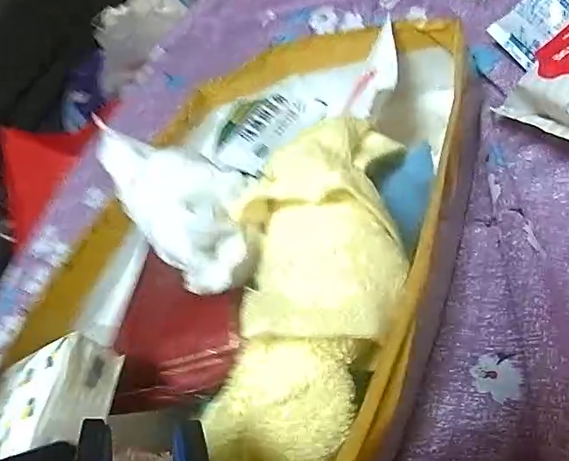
Input: Let me know whether the yellow towel located at 319,268 is farther from the camera than 60 mm. Write 1 for yes and 0 for no.
Output: 1
Input: I'd like the distance from the camera to the surface at 460,222. (in mm) Roughly is fine. Just the number.
Output: 199
Input: Next, the distance between the surface at 416,195 and the yellow towel located at 319,268. (in mm) Roughly is fine. Just the number.
Output: 65
